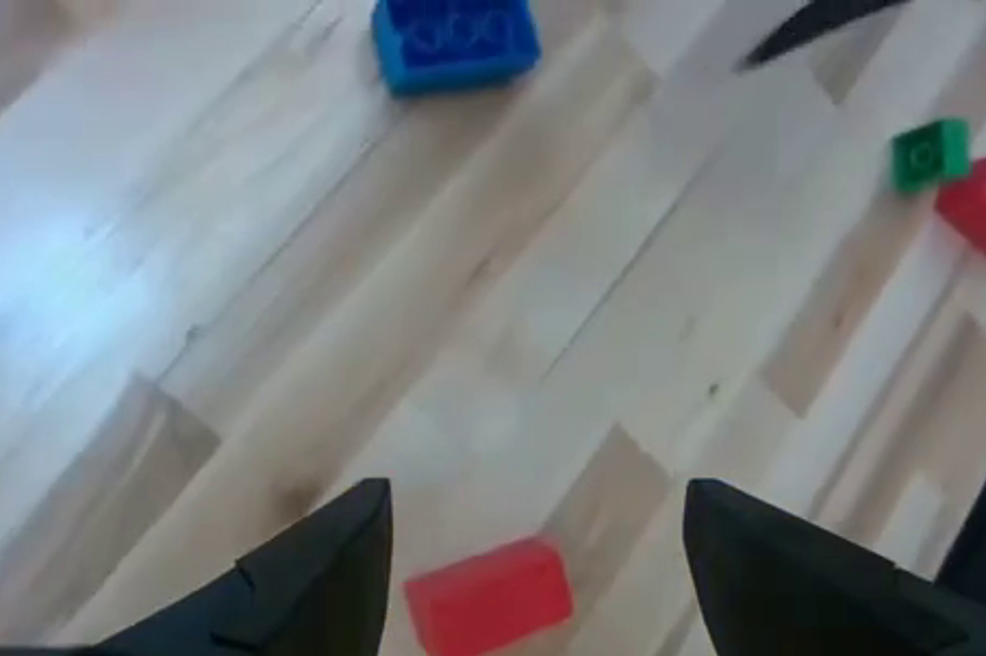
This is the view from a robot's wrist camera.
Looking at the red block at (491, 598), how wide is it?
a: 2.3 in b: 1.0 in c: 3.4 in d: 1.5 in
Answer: d
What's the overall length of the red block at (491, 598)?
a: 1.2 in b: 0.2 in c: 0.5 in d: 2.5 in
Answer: d
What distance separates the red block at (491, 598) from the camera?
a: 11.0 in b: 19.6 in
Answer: a
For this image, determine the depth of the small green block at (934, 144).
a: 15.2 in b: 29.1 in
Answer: a
